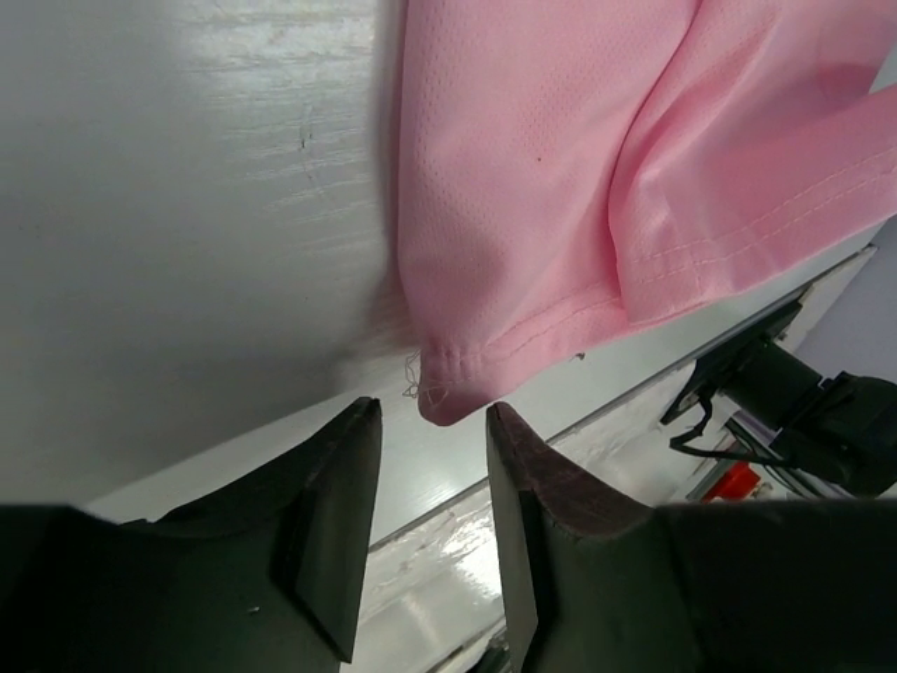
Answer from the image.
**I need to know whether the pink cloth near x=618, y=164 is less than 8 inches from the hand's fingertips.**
Yes

